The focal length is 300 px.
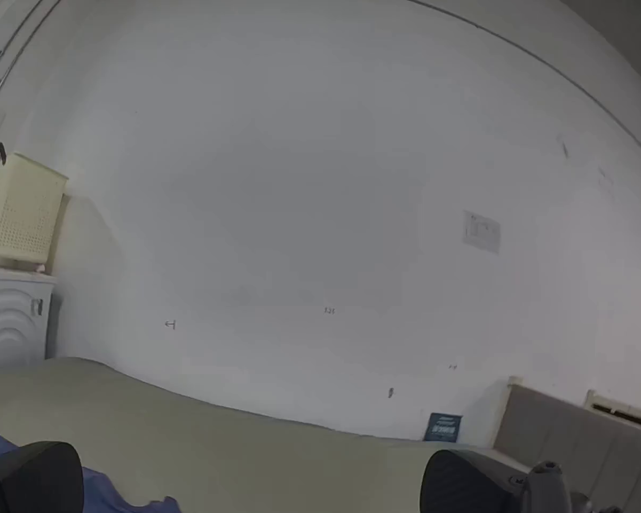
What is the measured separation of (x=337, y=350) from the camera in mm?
1192

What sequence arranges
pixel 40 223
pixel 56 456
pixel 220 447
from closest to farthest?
pixel 56 456 → pixel 220 447 → pixel 40 223

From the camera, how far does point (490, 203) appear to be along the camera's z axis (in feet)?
4.594

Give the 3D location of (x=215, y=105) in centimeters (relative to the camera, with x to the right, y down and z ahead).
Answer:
(-47.7, -77.1, 134.1)

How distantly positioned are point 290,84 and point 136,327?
4.555 feet

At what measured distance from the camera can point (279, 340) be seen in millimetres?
1173

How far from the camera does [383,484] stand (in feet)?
2.237

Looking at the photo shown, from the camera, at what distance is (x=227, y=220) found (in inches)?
48.88

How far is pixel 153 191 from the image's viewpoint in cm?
123.5

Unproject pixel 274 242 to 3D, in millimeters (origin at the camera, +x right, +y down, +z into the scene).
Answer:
(-190, -59, 1244)

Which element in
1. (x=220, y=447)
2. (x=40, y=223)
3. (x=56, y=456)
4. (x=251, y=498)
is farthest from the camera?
(x=40, y=223)

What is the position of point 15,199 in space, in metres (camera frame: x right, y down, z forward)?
(-1.225, -0.314, 0.802)

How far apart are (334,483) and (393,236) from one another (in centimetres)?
97.9

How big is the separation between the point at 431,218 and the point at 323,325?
0.687 meters

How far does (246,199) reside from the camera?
49.86 inches

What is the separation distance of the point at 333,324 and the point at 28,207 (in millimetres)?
1441

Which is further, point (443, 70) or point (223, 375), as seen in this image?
point (443, 70)

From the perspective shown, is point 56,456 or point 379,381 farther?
point 379,381

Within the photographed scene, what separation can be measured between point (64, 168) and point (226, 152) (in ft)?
3.110

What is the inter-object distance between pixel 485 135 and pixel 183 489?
195.8cm

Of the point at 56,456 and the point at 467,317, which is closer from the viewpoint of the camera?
the point at 56,456

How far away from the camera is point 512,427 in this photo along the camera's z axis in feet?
3.391

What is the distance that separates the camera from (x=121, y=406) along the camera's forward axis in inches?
28.29
